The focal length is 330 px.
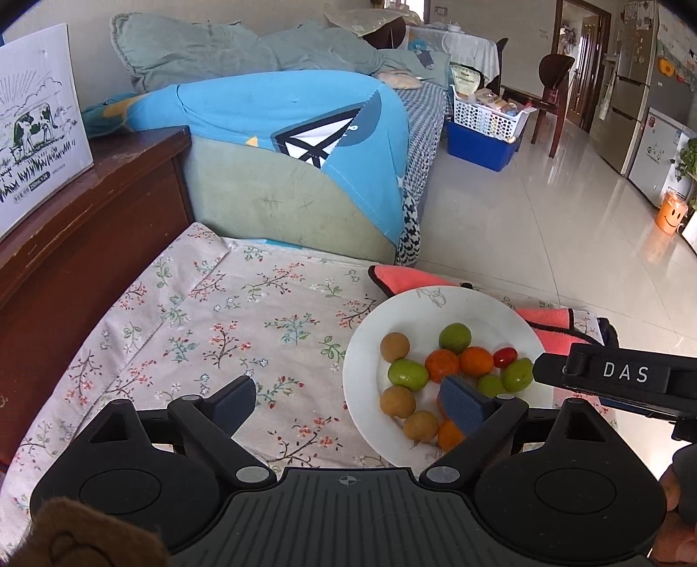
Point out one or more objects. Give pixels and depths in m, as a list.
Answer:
- dark wooden cabinet (79, 227): 0.246 m
- white plate (514, 319): 0.315 m

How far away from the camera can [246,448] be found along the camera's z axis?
247 mm

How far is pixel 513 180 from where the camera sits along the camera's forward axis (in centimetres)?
145.8

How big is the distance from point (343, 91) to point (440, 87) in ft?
5.05

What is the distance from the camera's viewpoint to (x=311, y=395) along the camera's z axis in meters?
0.29

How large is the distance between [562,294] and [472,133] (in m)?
1.03

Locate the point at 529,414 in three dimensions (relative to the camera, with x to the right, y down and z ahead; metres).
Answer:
(0.057, 0.036, 0.088)

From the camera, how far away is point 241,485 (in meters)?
0.06

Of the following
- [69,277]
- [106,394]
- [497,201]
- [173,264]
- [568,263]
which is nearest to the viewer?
[69,277]

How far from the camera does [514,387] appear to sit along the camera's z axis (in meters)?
0.26

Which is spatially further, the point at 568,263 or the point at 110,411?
the point at 568,263

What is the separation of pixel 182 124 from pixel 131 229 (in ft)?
0.55

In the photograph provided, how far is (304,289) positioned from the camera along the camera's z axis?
39.5cm

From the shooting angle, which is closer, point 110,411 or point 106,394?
point 110,411

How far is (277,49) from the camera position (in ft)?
2.67

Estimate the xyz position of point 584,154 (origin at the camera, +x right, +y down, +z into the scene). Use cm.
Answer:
(216.9, -136.0, 219.5)

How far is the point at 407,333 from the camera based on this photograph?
324 millimetres

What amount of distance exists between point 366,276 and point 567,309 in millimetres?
256
